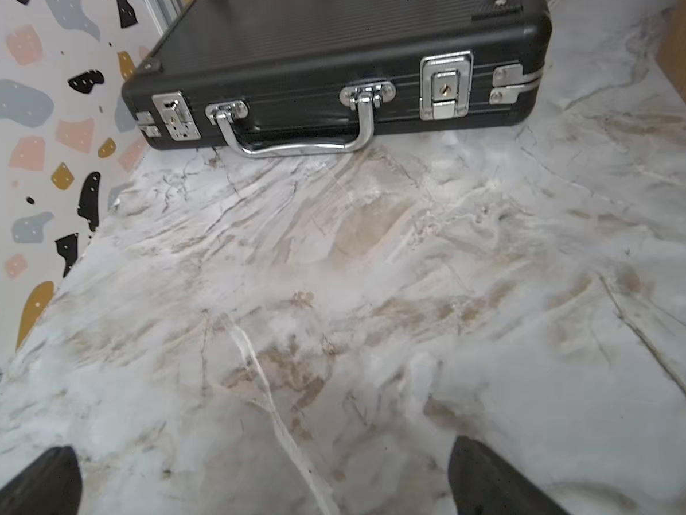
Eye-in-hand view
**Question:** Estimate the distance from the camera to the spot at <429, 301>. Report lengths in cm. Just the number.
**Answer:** 21.5

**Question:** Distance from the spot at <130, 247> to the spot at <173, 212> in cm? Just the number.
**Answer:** 4.2

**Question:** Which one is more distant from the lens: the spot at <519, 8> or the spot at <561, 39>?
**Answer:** spot at <561, 39>

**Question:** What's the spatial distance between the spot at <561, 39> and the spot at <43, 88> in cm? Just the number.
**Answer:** 43.0

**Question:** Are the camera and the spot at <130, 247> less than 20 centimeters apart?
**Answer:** nope

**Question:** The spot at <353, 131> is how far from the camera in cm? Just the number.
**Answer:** 28.2

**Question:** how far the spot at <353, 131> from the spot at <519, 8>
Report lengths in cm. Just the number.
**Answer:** 11.1

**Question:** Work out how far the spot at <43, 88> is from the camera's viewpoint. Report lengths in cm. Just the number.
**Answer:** 29.6

